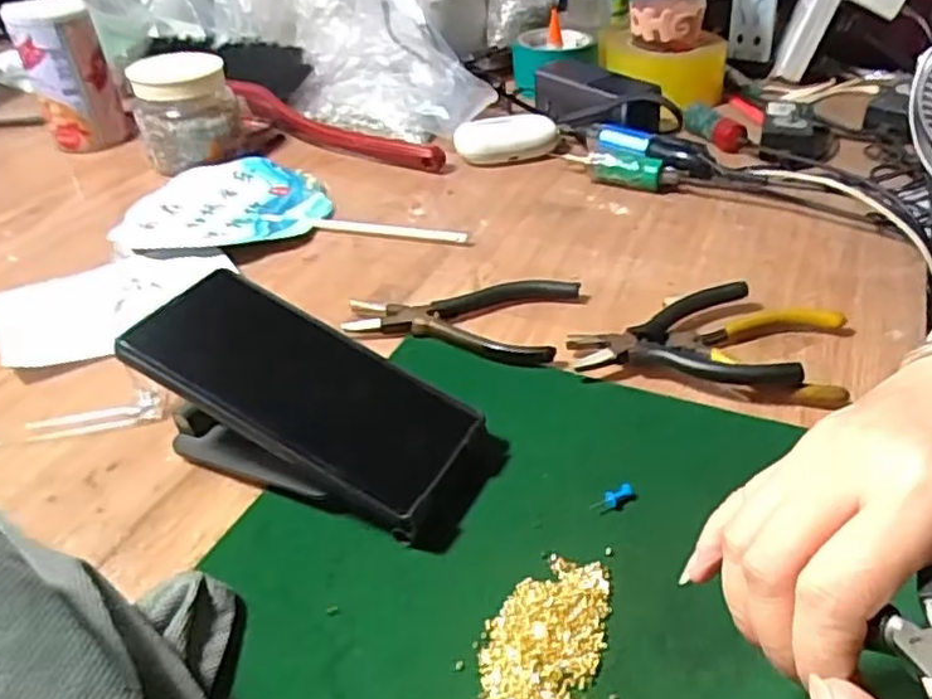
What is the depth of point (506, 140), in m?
0.667
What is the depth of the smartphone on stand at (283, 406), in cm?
38.4
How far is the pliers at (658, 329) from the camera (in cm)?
45.0
